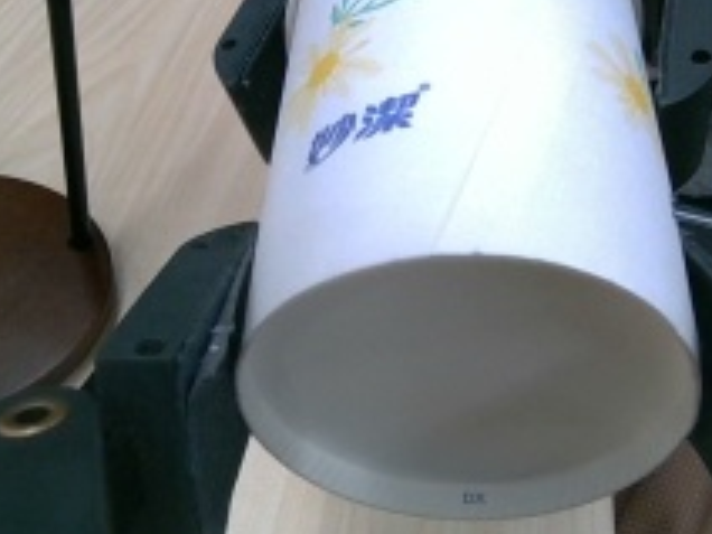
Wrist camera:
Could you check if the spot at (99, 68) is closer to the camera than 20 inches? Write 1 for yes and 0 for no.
1
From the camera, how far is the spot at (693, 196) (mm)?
1360 millimetres
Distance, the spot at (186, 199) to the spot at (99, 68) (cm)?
10.1 centimetres
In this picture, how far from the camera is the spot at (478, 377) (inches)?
2.9 inches
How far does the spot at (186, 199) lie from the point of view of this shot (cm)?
30.9 centimetres
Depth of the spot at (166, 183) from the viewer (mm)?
313 millimetres
